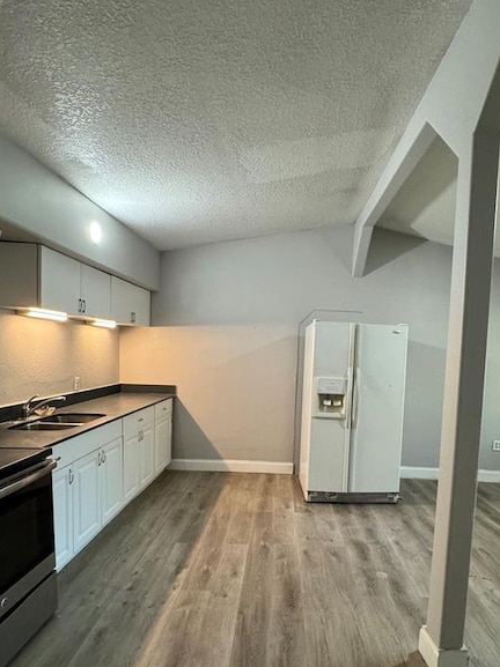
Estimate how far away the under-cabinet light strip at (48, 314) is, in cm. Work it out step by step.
Endpoints: (22, 311), (67, 319)
Actual span ≈ 33.3 cm
Span in the image = √((67 − 22)² + (319 − 311)²) = 46 px
Focal length ≈ 410 px
Distance = focal length × actual span / span in the image = 410 × 33.3 / 46 = 296.8 cm
